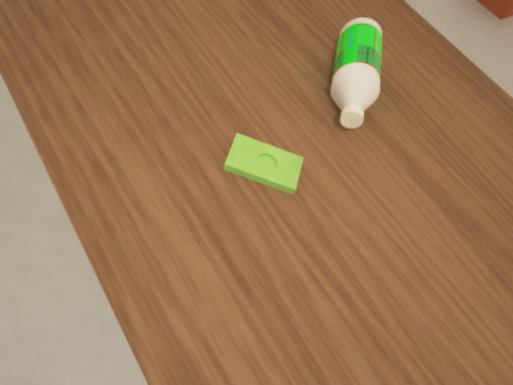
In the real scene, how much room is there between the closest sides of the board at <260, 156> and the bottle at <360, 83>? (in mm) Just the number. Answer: 80
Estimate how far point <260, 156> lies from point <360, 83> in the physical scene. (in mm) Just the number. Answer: 174
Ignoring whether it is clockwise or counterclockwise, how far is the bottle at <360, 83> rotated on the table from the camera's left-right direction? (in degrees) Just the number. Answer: 77
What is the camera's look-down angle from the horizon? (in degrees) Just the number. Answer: 57
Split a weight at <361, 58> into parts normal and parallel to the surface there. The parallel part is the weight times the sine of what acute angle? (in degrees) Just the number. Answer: 14
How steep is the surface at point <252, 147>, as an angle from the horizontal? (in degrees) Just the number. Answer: 0
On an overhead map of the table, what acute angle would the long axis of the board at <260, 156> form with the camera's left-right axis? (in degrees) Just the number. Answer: 15
